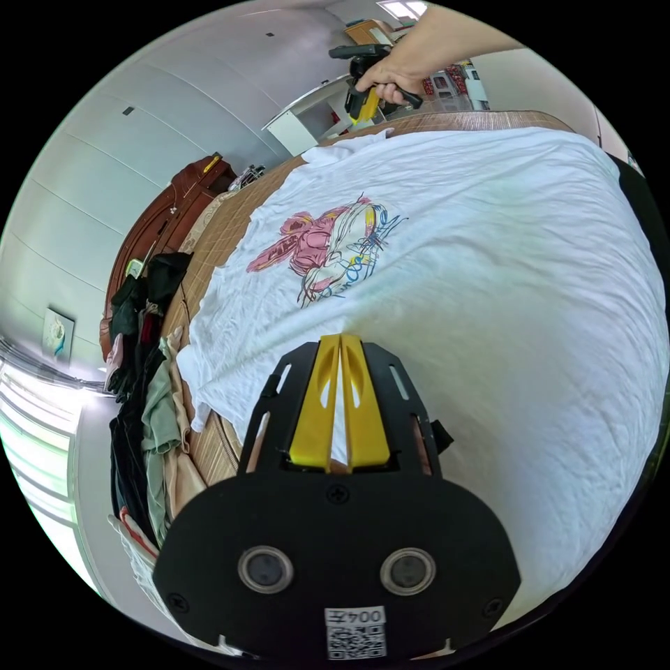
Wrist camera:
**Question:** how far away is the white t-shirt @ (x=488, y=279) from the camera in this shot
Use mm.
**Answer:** 133 mm

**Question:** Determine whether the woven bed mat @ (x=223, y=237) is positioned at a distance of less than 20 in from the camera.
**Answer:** nope

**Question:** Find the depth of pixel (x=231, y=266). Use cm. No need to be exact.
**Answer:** 48 cm

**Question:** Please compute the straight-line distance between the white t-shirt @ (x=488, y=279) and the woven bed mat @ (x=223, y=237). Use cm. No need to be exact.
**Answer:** 97 cm

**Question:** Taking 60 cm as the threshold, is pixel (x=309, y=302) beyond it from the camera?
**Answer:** nope

